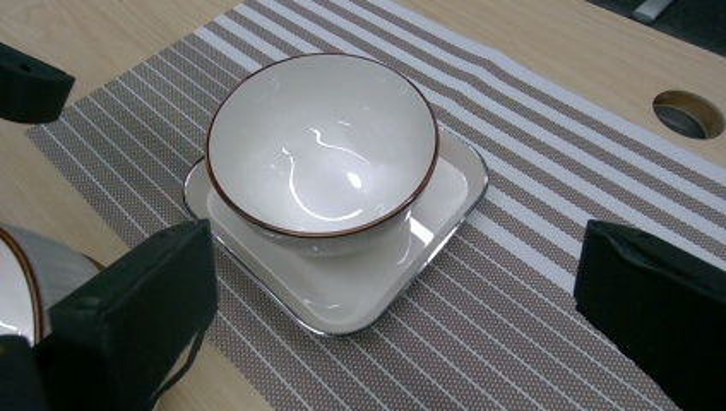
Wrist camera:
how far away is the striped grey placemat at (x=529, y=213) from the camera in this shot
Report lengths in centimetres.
I'd say 24.0 cm.

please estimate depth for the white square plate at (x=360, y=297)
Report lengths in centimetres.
It's about 21.3 cm away.

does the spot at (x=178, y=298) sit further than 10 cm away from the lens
Nope

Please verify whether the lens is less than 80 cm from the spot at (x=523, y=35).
Yep

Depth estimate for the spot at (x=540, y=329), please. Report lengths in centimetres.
Close to 20.4 cm.

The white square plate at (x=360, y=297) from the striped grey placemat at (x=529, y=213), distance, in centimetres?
Looks like 12.2 cm.

